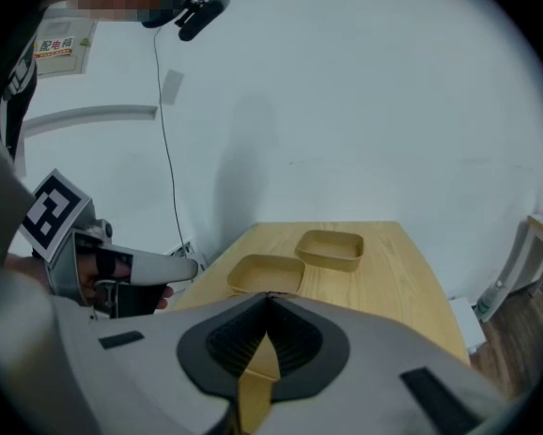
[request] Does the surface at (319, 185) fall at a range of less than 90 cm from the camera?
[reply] Yes.
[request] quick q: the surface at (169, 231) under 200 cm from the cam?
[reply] Yes.
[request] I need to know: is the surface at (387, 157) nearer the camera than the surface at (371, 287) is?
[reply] No.
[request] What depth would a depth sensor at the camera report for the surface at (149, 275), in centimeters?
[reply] 9.1 cm, roughly.
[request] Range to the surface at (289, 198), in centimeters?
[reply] It's 56.7 cm away.
